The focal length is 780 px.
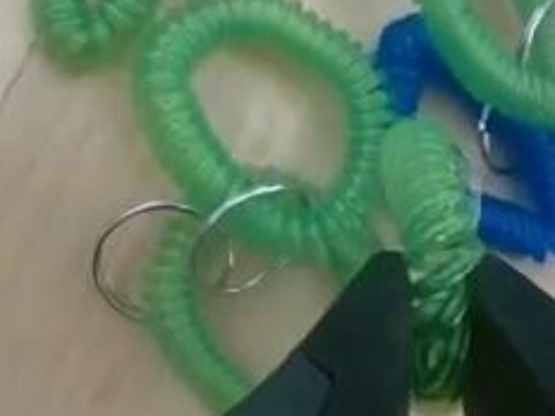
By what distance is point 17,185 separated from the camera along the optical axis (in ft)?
0.477

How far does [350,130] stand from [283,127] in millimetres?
14

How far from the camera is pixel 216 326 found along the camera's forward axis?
154 mm

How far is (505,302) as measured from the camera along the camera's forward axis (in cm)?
8.6

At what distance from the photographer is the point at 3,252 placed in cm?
14.4

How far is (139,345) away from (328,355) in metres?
0.083

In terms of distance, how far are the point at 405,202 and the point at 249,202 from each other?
0.044 m

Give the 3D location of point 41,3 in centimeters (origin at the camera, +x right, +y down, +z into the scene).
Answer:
(-4.2, -3.7, 14.3)

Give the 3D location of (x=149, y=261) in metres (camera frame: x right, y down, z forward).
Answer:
(-0.024, 0.010, 0.151)

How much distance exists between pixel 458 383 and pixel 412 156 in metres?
0.035

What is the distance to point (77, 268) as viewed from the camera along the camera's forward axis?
0.486 ft

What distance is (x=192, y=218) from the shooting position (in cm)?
15.2

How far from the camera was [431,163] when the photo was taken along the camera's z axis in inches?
4.46

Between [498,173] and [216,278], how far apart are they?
0.221 feet

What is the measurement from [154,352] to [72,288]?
20 millimetres

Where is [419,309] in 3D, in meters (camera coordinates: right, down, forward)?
(0.018, 0.013, 0.098)

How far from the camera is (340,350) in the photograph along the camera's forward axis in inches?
3.00

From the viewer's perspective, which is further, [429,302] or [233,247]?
[233,247]

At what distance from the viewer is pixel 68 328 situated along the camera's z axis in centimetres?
14.7

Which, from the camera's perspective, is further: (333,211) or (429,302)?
(333,211)

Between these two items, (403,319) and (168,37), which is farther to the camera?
(168,37)
